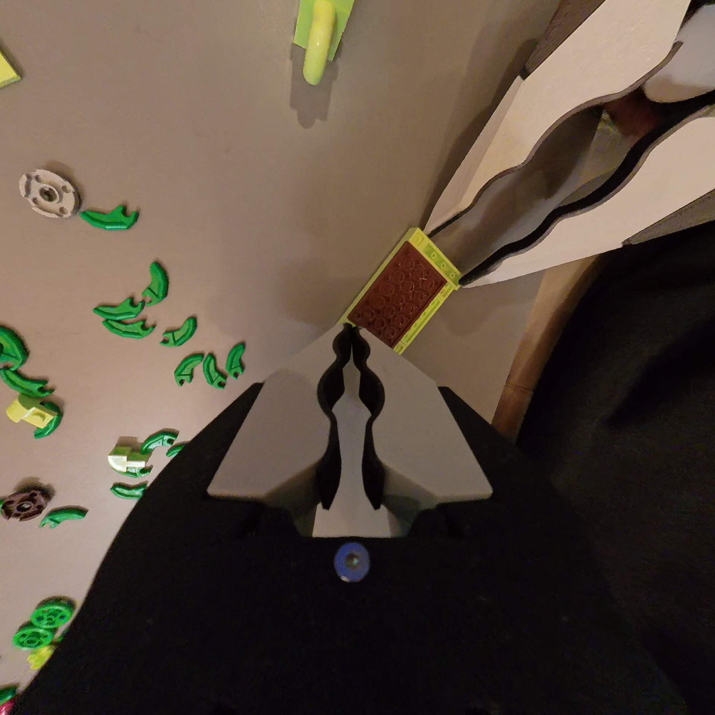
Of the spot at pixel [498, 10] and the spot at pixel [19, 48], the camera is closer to the spot at pixel [19, 48].
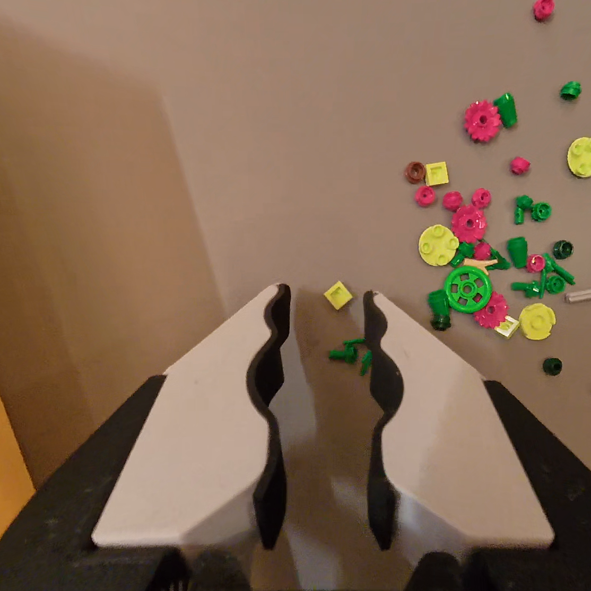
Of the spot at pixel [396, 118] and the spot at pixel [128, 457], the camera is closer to the spot at pixel [128, 457].
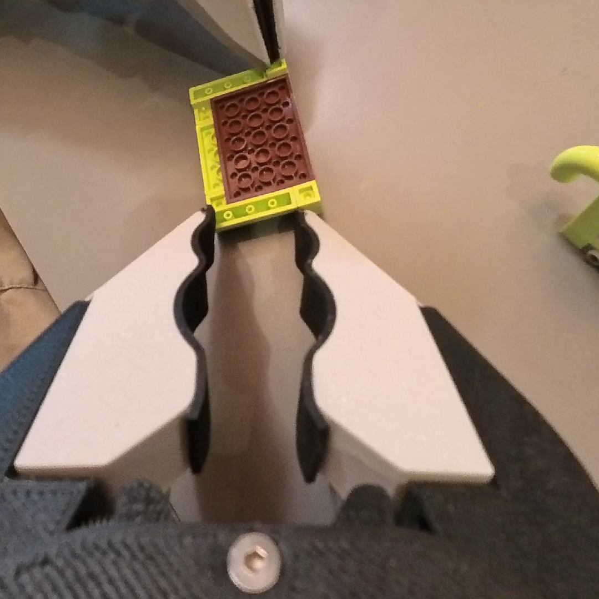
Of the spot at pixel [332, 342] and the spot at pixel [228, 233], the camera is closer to the spot at pixel [332, 342].
